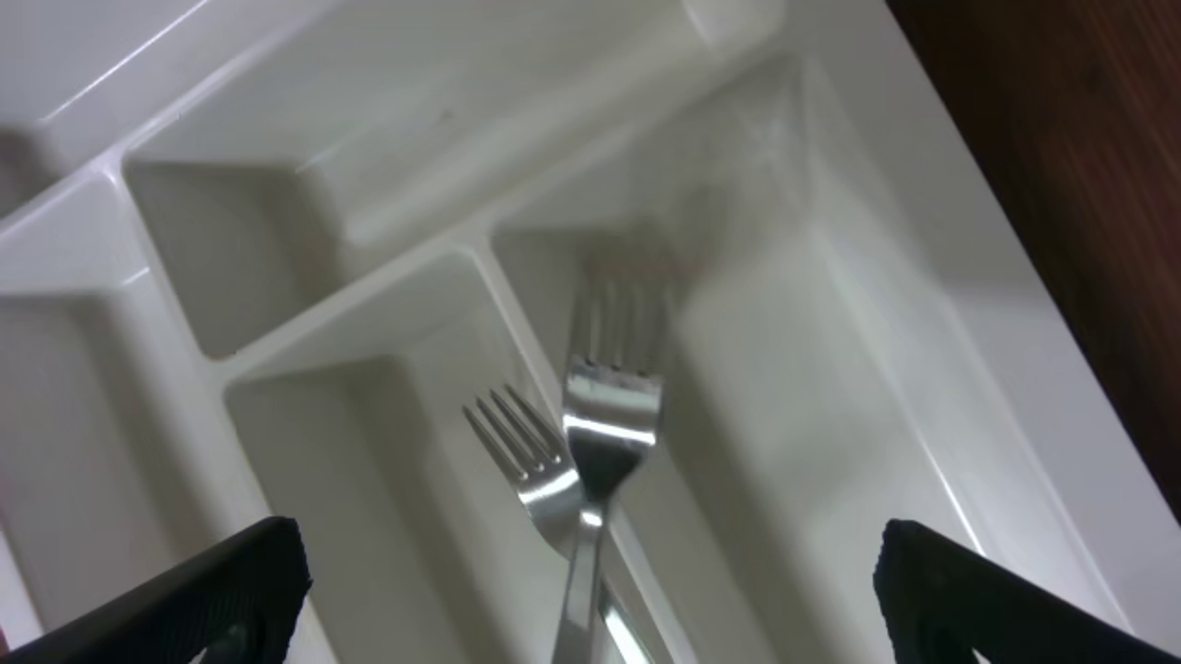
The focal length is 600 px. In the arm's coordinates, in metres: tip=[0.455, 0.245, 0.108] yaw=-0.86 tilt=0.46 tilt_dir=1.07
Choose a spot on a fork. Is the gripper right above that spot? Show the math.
Fork: pixel (523, 441)
Spot straight below the gripper: (626, 465)
Error right in the picture ≈ -0.043 m
Error up in the picture ≈ -0.005 m, after correcting for the viewing angle (in raw pixels, the point is above the landing spot)
Picture right, in the arm's axes = (cos(yaw), sin(yaw)) = (cos(-0.86), sin(-0.86)) = (0.652, -0.758)
Picture up, in the arm's axes = (-sin(yaw), cos(yaw)) = (0.758, 0.652)
Move = error right * picture right + error up * picture up = -0.043 * (0.652, -0.758) + (-0.005) * (0.758, 0.652) = (-0.032, 0.029) m
New position = tip + move = (0.455, 0.245) + (-0.032, 0.029) = (0.423, 0.274) m
Distance to move = sqrt((-0.032)^2 + 0.029^2) = 0.043 m
Lined up (within 0.02 m)? 0.043 >= 0.02, so no
